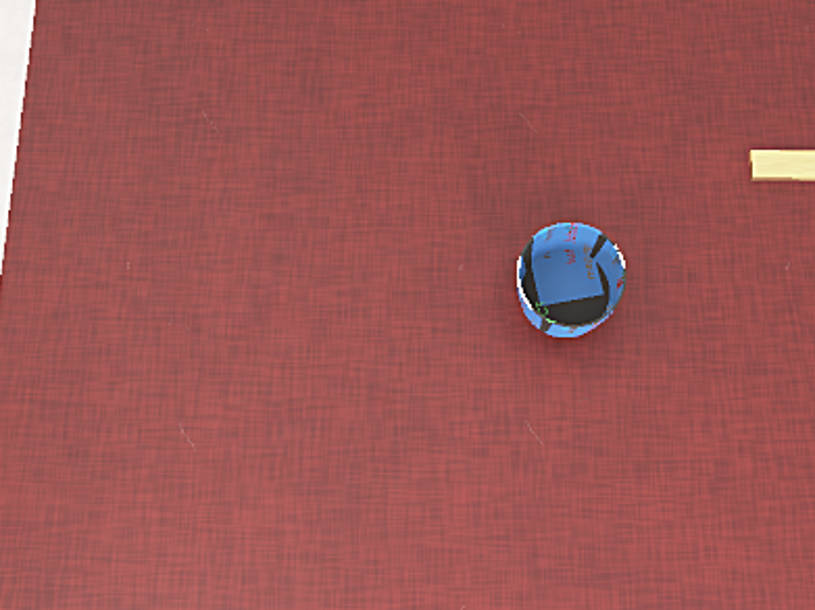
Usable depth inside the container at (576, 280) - 3.6 centimetres
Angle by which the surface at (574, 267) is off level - 0°
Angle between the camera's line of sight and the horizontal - 72°
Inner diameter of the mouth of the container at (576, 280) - 7.1 centimetres
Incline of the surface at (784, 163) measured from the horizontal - 0°
